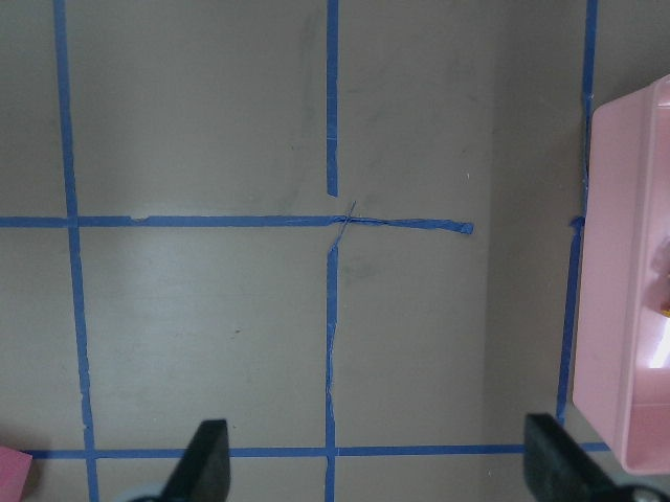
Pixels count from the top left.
### how far till the fingertips are even with the pink bin seen at (622, 363)
Use cm. Just the number.
23.5

### Lateral offset, tool tip to the pink bin seen at (622, 363) (cm)?
22.3 right

